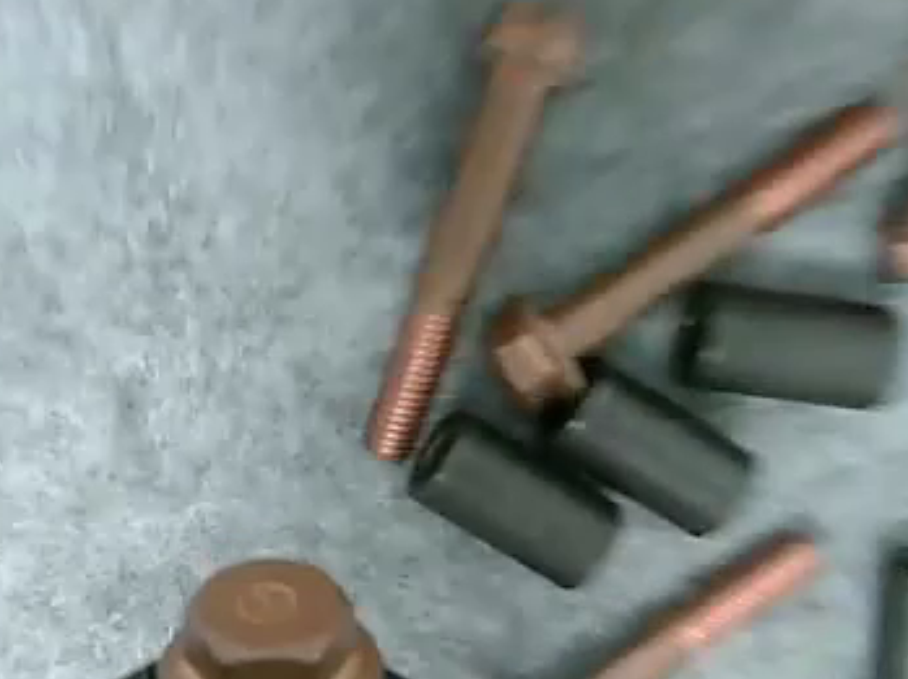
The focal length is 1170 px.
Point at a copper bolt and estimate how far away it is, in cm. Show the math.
Pixel: (534, 45)
Endpoints: (367, 432), (551, 12)
Size in the image = sqrt((551 - 367)^2 + (432 - 12)^2) = 459 px
True size: about 7.3 cm
Distance = focal length * true size / size in the image = 1170 * 7.3 / 459 = 18.6 cm
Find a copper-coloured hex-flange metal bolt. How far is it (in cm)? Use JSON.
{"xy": [269, 675], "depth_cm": 11.2}
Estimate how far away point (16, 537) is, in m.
0.21
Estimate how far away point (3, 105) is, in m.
0.19
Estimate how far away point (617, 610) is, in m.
0.22
